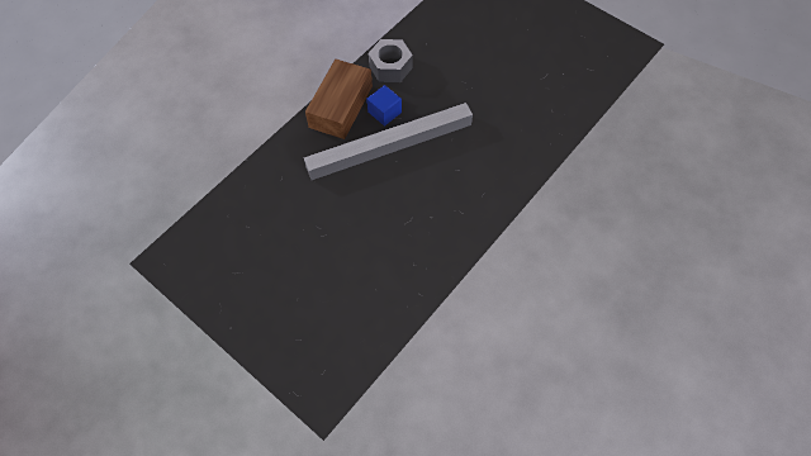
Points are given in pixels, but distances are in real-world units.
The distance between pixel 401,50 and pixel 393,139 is 10.7 centimeters.
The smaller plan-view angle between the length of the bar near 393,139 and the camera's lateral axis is 22°.
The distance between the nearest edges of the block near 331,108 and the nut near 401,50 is 0.8 centimeters.
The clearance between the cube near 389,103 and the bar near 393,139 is 1.5 centimeters.
